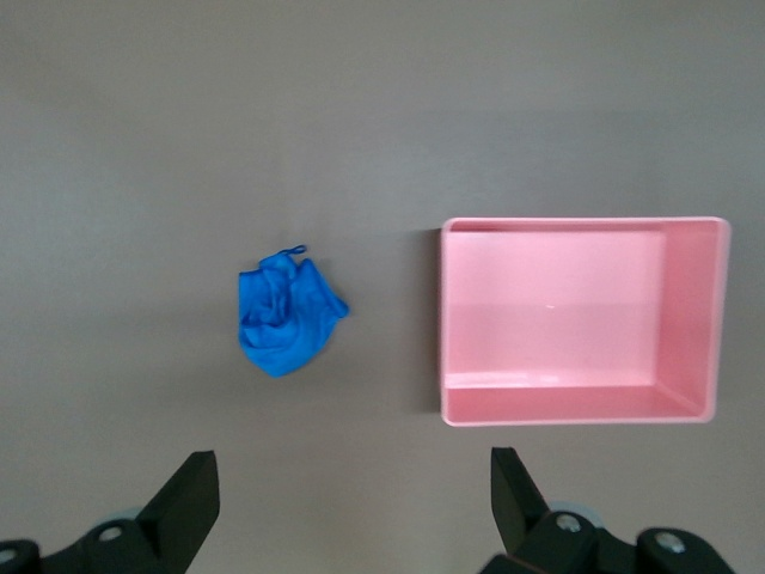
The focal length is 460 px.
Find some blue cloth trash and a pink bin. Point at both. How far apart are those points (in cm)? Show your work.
Blue cloth trash: at (291, 310), depth ≈ 58.9 cm
Pink bin: at (577, 319), depth ≈ 61.8 cm
Difference in the image plane ≈ 37.8 cm
Depth difference = 61.8 − 58.9 = 2.9 cm
Straight-line distance = √(difference in the image plane² + depth difference²) = √(37.8² + 2.9²) = 37.9 cm
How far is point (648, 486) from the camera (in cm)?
65.2
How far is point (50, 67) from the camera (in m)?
0.57
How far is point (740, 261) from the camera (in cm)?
61.2
